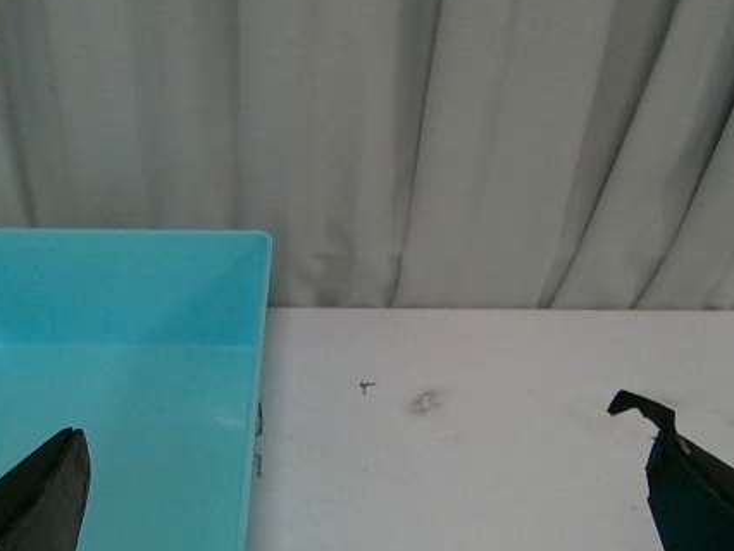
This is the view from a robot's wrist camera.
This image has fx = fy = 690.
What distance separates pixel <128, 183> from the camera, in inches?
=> Its depth is about 20.2 inches.
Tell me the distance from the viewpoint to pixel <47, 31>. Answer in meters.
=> It's about 0.448 meters away.
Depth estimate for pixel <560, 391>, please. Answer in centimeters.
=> Roughly 54.1 centimeters from the viewpoint.
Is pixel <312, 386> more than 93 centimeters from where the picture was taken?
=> Nope.
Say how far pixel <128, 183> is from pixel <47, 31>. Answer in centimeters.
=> About 12.1 centimeters apart.
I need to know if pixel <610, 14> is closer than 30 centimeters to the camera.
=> Nope.
